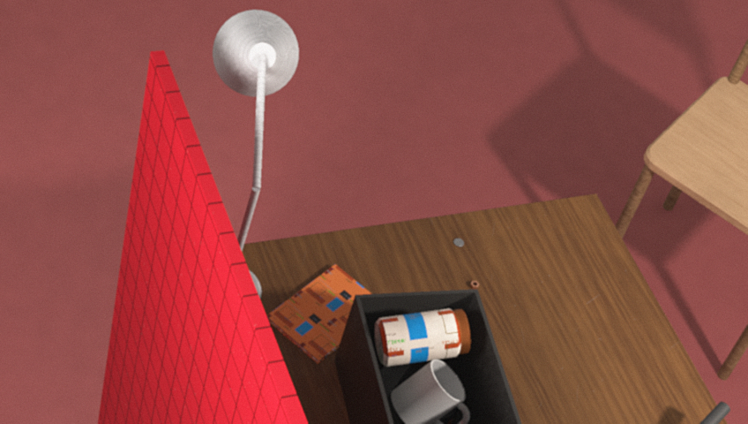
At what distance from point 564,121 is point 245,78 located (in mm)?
1989

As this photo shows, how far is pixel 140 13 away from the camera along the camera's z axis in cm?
422.1

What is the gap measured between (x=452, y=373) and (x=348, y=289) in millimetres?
284

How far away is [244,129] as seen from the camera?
4016 millimetres

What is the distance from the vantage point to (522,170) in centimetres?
412.7

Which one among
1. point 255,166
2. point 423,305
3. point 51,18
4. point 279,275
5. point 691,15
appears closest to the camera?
point 255,166

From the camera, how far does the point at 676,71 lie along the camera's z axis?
452.7 centimetres

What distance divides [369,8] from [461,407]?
219.5 centimetres

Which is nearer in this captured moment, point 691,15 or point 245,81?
point 245,81

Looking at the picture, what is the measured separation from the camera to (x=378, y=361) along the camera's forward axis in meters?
2.563

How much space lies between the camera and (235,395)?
6.874 feet

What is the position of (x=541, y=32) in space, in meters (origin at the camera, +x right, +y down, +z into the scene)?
(0.475, -0.510, 4.518)

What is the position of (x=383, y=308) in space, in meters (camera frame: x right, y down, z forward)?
(0.014, 0.150, 2.460)

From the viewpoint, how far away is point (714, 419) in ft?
8.344

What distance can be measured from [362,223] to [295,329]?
133.5 centimetres

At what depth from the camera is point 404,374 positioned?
8.248 feet
